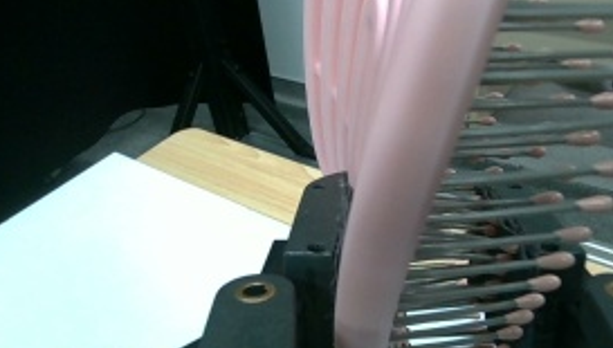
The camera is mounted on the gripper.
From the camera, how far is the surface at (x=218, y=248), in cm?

Around 42.7cm.

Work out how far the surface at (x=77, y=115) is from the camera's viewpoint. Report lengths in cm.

Around 146.2cm.

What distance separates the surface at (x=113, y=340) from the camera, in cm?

Around 37.0cm.

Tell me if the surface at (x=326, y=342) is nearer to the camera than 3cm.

Nope.

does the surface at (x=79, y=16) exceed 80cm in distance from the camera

Yep.

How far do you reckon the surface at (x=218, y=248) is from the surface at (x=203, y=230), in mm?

Around 29mm.

